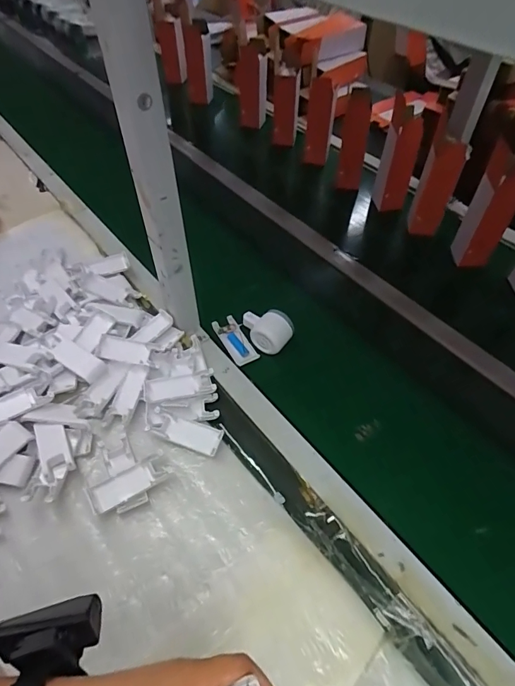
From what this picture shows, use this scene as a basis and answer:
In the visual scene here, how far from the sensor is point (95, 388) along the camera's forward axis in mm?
618

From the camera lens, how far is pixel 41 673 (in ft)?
0.924

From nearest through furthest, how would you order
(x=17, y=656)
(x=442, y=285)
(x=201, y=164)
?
(x=17, y=656), (x=442, y=285), (x=201, y=164)

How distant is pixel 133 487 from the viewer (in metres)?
0.538

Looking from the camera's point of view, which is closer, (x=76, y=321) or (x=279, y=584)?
(x=279, y=584)

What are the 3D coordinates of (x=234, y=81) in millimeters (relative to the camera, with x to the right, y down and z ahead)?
(-73, -835, 1326)

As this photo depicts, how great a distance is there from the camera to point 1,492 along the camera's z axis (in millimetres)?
528

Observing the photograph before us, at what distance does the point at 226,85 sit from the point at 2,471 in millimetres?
1332

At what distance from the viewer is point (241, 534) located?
0.498 metres

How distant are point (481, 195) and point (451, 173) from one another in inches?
3.27

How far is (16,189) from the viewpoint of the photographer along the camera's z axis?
38.82 inches

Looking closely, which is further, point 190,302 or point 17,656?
point 190,302

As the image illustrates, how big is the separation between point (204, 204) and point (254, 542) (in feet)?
2.684

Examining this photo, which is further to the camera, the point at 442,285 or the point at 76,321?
the point at 442,285

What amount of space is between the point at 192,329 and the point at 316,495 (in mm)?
336

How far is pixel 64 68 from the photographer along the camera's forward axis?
1.514 meters

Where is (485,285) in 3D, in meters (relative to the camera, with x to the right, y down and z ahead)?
(0.476, -0.121, 0.869)

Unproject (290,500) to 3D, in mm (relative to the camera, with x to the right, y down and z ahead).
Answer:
(42, 202, 533)

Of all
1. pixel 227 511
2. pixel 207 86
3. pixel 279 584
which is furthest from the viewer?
pixel 207 86

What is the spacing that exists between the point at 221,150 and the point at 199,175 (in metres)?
0.439

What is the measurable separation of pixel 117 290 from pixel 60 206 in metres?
0.348

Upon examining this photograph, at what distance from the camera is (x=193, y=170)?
105.0 cm

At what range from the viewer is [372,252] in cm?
103.7
